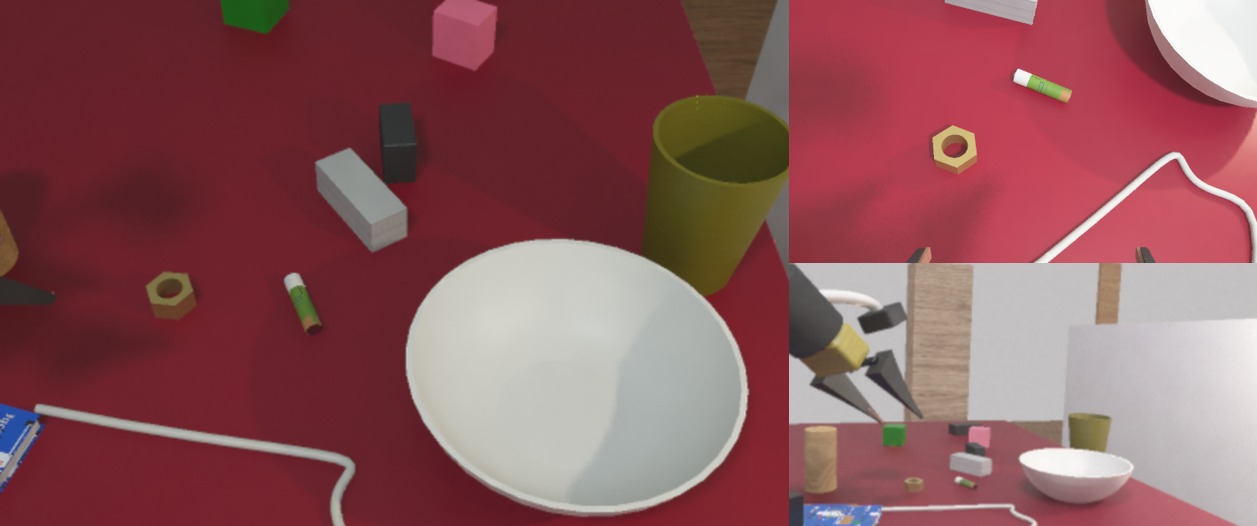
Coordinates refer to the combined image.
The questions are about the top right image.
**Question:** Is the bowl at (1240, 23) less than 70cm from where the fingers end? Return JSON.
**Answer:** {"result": true}

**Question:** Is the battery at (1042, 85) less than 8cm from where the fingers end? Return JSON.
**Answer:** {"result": false}

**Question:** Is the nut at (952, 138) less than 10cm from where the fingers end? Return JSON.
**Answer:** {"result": false}

